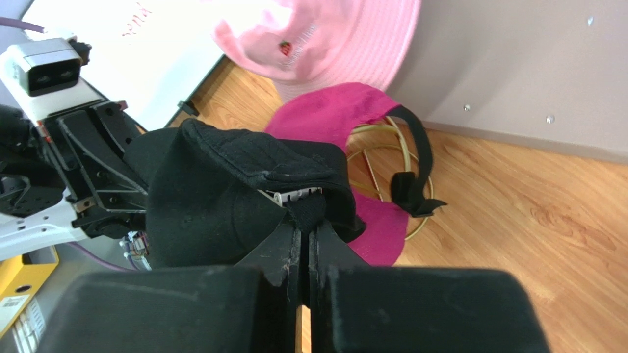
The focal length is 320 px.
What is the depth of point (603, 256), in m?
0.338
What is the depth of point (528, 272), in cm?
36.4
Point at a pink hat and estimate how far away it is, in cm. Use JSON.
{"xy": [317, 44], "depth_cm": 31.6}
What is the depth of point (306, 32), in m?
0.306
